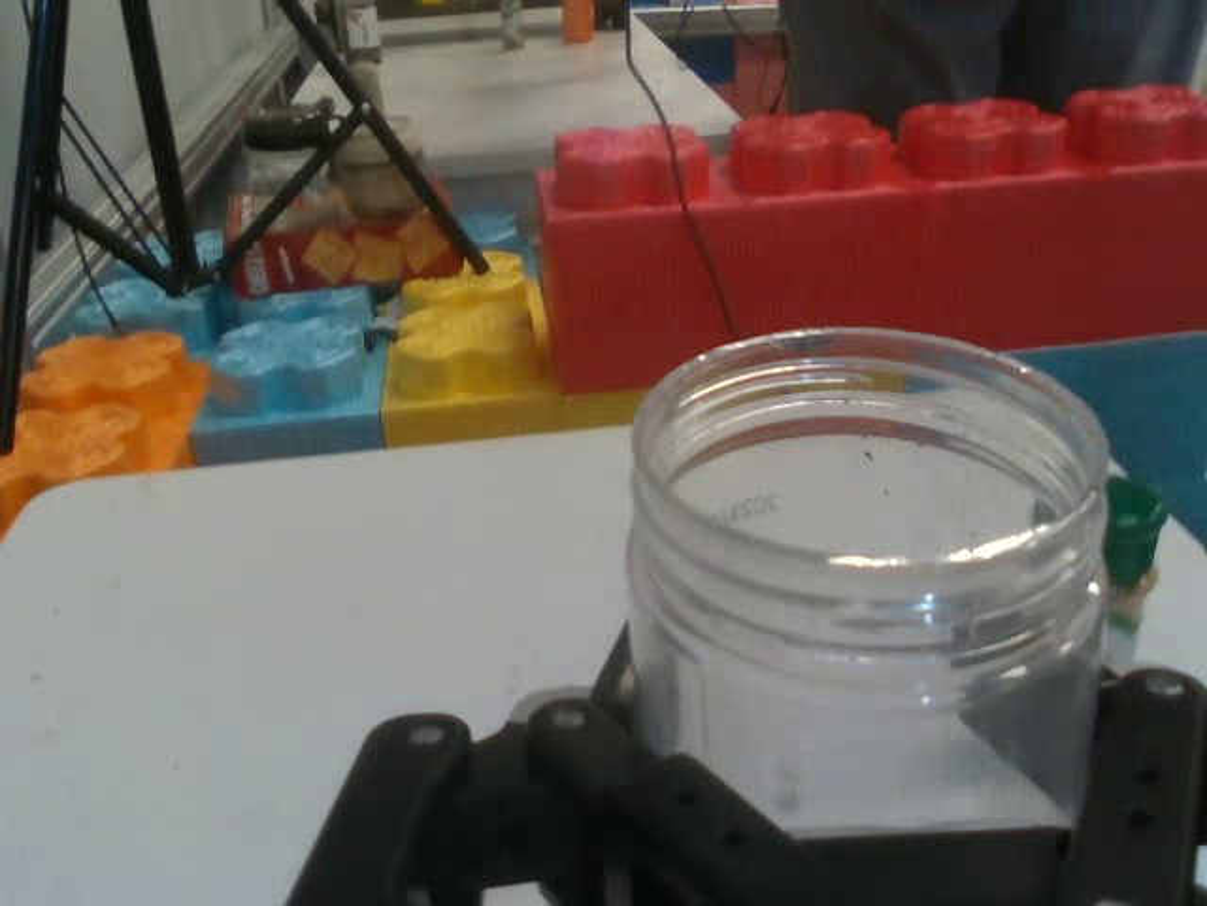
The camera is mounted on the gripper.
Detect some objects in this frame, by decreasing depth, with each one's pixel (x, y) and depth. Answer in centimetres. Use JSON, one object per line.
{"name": "blue toy block", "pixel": [487, 229], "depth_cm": 119.7}
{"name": "blue toy block", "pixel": [353, 304], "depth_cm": 103.5}
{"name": "red snack box", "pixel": [310, 248], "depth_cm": 103.2}
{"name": "blue toy block", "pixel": [138, 304], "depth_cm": 101.7}
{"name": "blue toy block", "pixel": [1147, 393], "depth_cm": 99.8}
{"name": "yellow toy block", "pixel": [468, 359], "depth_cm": 92.1}
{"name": "red toy block", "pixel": [992, 223], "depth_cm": 91.0}
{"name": "blue toy block", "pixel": [310, 387], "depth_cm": 90.5}
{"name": "orange toy block", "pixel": [93, 406], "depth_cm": 88.2}
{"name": "black tripod", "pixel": [36, 202], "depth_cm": 79.5}

